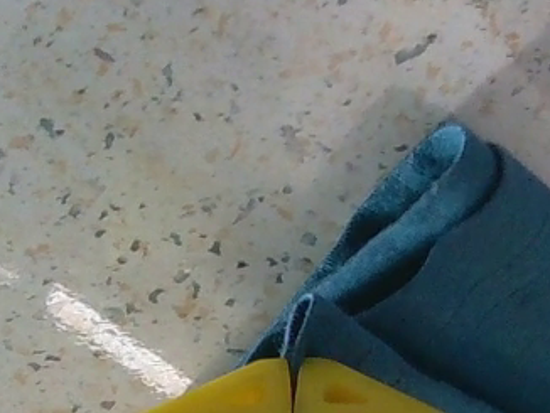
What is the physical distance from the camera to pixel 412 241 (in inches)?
4.44

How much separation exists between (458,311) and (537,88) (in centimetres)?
4.3

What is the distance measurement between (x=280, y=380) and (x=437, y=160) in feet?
0.161

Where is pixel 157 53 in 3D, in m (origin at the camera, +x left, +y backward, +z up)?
(0.018, -0.101, 0.024)

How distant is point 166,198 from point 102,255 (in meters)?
0.015

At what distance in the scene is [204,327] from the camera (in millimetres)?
123

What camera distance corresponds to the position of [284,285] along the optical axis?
12.3 centimetres

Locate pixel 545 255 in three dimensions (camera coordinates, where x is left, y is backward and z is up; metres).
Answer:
(-0.050, -0.122, -0.009)

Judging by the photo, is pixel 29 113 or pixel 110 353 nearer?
pixel 29 113

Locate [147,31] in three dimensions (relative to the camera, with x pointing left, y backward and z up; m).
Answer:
(0.019, -0.099, 0.027)

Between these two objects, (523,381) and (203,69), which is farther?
(523,381)

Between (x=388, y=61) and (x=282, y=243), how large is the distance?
0.037 metres

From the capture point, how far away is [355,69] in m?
0.108

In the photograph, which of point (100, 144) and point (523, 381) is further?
point (523, 381)

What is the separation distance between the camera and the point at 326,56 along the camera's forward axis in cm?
10.6

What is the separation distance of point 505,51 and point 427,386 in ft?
0.207

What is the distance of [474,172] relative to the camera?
4.28 inches

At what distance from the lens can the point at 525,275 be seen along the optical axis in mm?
122

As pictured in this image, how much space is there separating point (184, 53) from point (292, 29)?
1.8cm

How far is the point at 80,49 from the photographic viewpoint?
98 millimetres

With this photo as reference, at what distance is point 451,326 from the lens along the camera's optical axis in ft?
0.405
